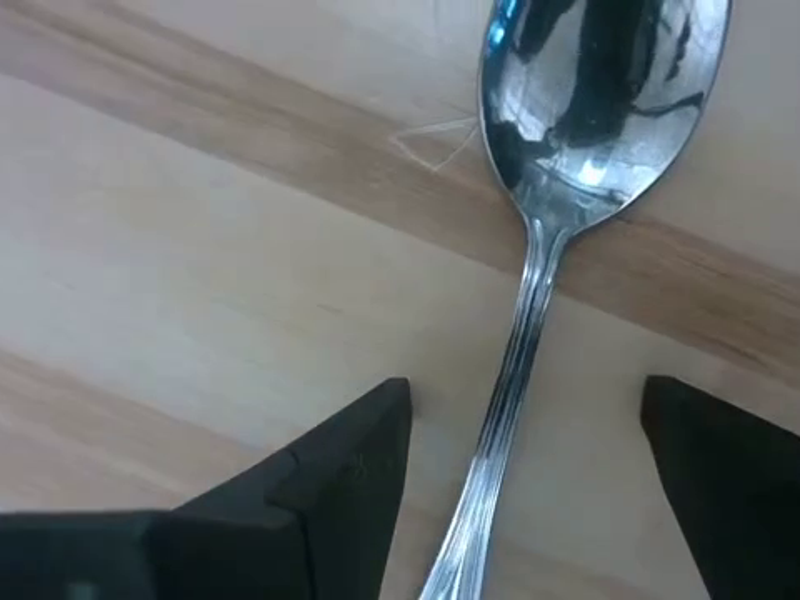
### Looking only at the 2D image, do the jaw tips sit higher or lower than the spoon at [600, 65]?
lower

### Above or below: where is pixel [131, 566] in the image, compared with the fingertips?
below

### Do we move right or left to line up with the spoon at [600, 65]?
right

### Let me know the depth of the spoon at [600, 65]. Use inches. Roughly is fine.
4

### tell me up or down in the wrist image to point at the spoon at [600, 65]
up

